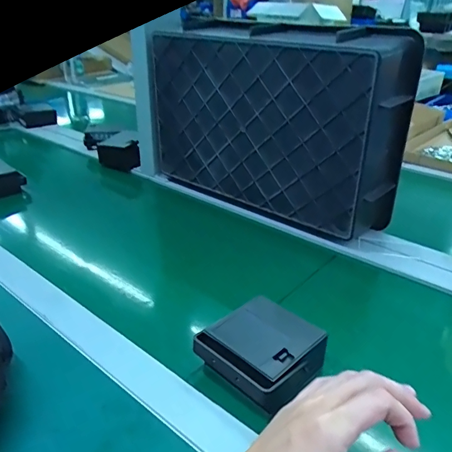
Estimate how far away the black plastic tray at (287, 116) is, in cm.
63.9
